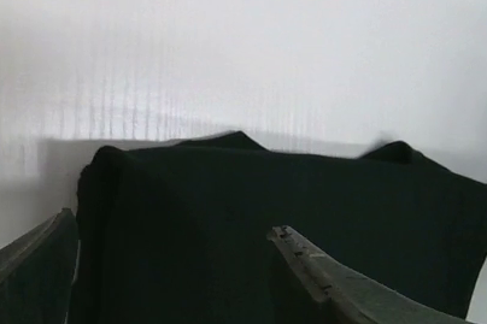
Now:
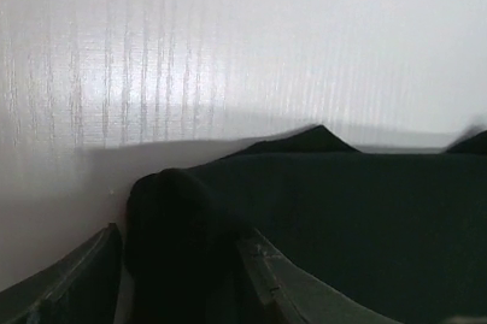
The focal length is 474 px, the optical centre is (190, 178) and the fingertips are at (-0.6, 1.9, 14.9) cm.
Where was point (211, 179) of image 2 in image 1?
[151, 164]
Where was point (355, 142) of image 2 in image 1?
[272, 146]
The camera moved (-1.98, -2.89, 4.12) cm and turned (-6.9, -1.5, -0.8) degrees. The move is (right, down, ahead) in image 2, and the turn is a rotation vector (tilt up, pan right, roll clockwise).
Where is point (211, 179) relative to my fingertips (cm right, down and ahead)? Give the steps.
In image 1: (151, 164)
Lens distortion: small
With the camera's turn undone = (151, 164) rotated by (6.9, 1.5, 0.8) degrees = (164, 106)
Parallax in y = 106 − 179 = -73 px
Pixels from centre = 106 − 178 = -72 px
Depth = (focal length × move down − pixels from centre × move ahead) / parallax = (474 × (-2.89) − (-72) × 4.12) / (-73) = (-1369.86 − (-296.64)) / (-73) = -1073.22 / (-73) = 14.7 cm
Right of the camera = (x − centre x) × depth / focal length = (211 − 190) × 14.7 / 474 = 0.7 cm
Down from the camera = (y − centre y) × depth / focal length = (179 − 178) × 14.7 / 474 = 0.0 cm
From the fingertips = (right, down, depth) − fingertips = (0.7, 0.0, 14.7) − (-0.6, 1.9, 14.9) = (1.3, -1.9, -0.2) cm
Is that point where the fingertips would close? maybe
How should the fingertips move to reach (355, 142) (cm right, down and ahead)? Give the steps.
In image 1: (272, 146)
Lens distortion: small
With the camera's turn undone = (272, 146) rotated by (6.9, 1.5, 0.8) degrees = (287, 89)
Parallax in x = 287 − 355 = -68 px
Pixels from centre = 287 − 190 = 97 px
Depth = (focal length × move right − pixels from centre × move ahead) / parallax = (474 × (-1.98) − 97 × 4.12) / (-68) = (-938.52 − 399.64) / (-68) = -1338.16 / (-68) = 19.7 cm
Right of the camera = (x − centre x) × depth / focal length = (355 − 190) × 19.7 / 474 = 6.9 cm
Down from the camera = (y − centre y) × depth / focal length = (142 − 178) × 19.7 / 474 = -1.5 cm
From the fingertips = (right, down, depth) − fingertips = (6.9, -1.5, 19.7) − (-0.6, 1.9, 14.9) = (7.5, -3.4, 4.8) cm
Is that point where the fingertips would close? no
